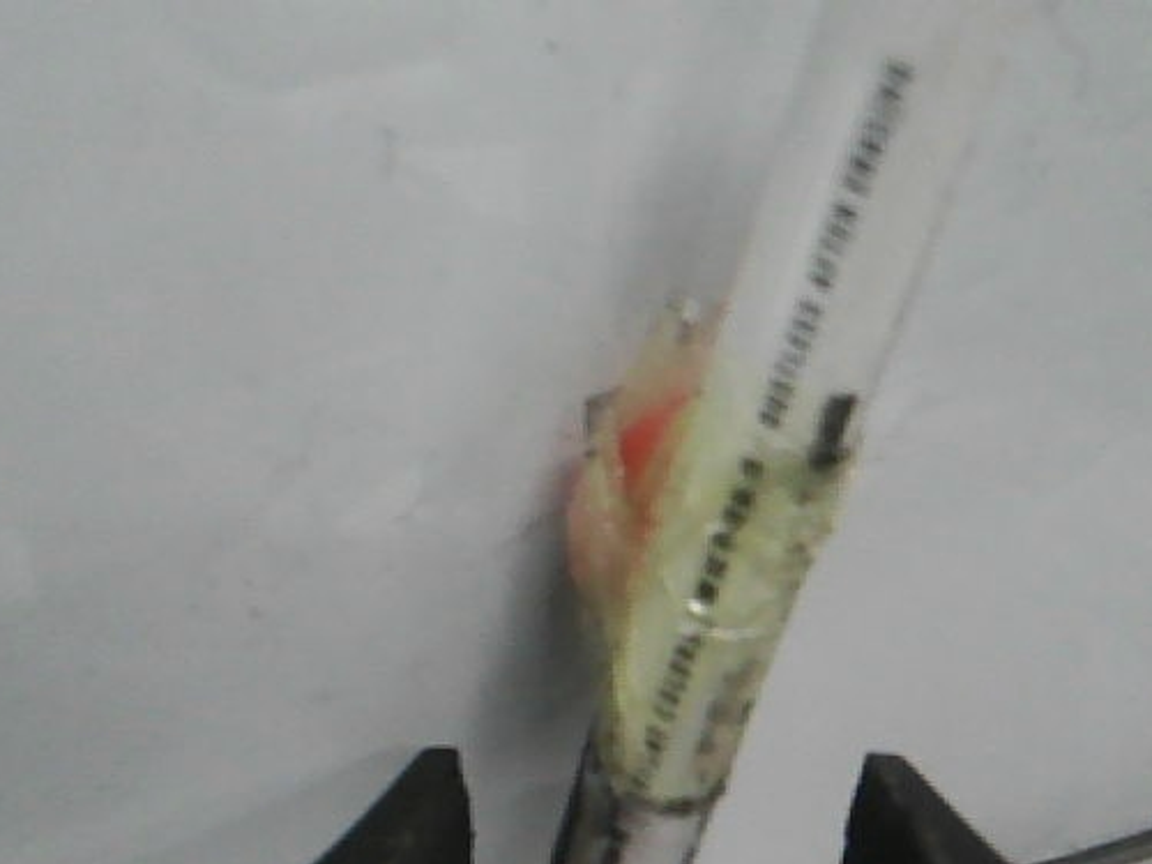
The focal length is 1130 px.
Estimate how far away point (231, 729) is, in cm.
11.8
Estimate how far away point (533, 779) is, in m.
0.137
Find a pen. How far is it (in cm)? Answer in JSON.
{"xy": [722, 448], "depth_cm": 9.6}
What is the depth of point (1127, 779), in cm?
18.6
